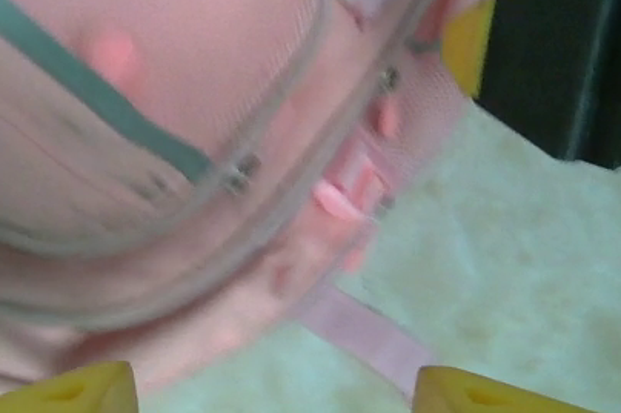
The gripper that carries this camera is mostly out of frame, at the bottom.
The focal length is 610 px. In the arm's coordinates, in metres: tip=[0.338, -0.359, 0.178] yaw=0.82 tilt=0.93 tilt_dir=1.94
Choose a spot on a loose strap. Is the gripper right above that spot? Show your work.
Loose strap: pixel (380, 347)
Spot straight below the gripper: (118, 395)
Error right in the picture ≈ 0.152 m
Error up in the picture ≈ 0.023 m
Picture right, in the arm's axes = (cos(yaw), sin(yaw)) = (cos(0.82), sin(0.82)) = (0.682, 0.731)
Picture up, in the arm's axes = (-sin(yaw), cos(yaw)) = (-0.731, 0.682)
Move = error right * picture right + error up * picture up = 0.152 * (0.682, 0.731) + 0.023 * (-0.731, 0.682) = (0.087, 0.127) m
Target = tip + move = (0.338, -0.359) + (0.087, 0.127) = (0.425, -0.232) m
Distance to move = sqrt(0.087^2 + 0.127^2) = 0.154 m
Lined up (within 0.02 m)? 0.154 >= 0.02, so no
